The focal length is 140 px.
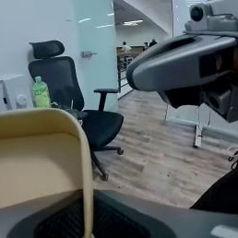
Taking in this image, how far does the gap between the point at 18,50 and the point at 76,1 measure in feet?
3.193

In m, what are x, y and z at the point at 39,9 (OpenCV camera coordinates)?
(-0.674, -1.022, 0.949)

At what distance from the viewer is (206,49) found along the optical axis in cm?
10.3

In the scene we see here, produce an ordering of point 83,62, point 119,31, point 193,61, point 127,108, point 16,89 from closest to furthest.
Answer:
point 193,61 < point 16,89 < point 83,62 < point 127,108 < point 119,31

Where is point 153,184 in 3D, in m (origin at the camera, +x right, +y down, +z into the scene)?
(0.314, 0.558, 1.151)

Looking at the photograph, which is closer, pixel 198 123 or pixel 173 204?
pixel 173 204

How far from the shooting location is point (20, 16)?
0.816m

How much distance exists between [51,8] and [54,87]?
844 mm

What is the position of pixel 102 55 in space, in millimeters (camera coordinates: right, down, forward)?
(-221, -904, 1886)

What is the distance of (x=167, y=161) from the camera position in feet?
4.633

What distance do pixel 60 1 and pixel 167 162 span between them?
201.1 centimetres

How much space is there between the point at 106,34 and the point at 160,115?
1.531 metres

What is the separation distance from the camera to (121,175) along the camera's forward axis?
121.8cm

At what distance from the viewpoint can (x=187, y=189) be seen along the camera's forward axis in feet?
3.604

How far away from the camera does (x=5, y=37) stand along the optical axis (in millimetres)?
759

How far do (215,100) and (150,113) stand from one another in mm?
2340

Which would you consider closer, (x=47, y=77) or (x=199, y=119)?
(x=47, y=77)

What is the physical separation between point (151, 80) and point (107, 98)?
2.124m

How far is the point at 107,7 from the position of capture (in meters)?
1.807

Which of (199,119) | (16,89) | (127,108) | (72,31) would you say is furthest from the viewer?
(127,108)

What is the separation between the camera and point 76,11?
133.3 cm

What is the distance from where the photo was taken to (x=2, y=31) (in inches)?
28.49

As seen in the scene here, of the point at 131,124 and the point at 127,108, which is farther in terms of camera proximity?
the point at 127,108
